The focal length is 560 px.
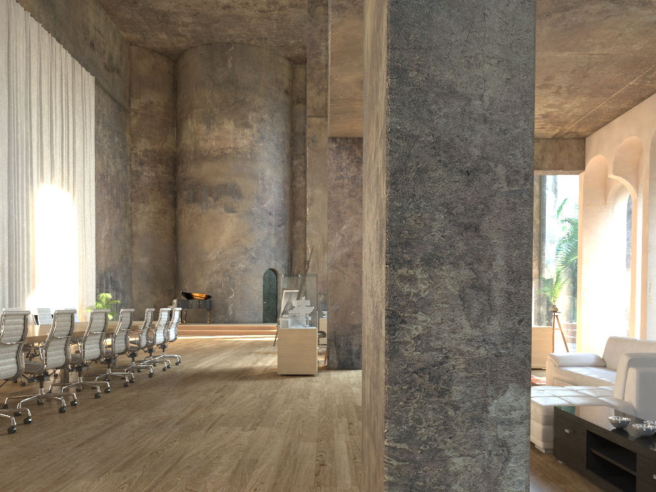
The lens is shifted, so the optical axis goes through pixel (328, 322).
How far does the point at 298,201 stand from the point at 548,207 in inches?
464

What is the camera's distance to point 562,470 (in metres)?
3.67

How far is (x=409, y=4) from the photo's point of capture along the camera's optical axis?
1.68m

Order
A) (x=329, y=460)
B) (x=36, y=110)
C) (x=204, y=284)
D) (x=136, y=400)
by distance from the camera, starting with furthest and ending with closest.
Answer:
(x=204, y=284) → (x=36, y=110) → (x=136, y=400) → (x=329, y=460)

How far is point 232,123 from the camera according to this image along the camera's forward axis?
2259 cm

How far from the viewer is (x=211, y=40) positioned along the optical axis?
2226 centimetres

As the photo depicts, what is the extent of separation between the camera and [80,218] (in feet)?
58.6

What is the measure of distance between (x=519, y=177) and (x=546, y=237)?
1043 inches

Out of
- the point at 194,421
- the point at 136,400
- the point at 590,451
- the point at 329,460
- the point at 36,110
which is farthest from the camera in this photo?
the point at 36,110

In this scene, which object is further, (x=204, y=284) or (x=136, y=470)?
(x=204, y=284)

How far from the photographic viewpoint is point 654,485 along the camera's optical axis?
2741 millimetres

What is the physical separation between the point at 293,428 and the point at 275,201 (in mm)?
19627

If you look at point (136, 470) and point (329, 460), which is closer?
point (136, 470)

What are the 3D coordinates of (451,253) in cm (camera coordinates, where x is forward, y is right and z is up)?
(170, 37, 21)

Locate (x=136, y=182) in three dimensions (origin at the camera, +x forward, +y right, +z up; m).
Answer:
(22.96, -7.83, 5.71)

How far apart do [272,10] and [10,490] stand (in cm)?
2067

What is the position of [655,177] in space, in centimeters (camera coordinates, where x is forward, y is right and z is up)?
(747, 434, 192)

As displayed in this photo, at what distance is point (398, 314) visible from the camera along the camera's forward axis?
1.71 meters

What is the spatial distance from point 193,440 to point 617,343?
4.84m

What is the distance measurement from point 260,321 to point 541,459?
19.7 meters

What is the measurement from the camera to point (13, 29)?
45.7 feet

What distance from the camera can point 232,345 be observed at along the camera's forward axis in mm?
14991

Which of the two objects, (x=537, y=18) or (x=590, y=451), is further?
(x=537, y=18)
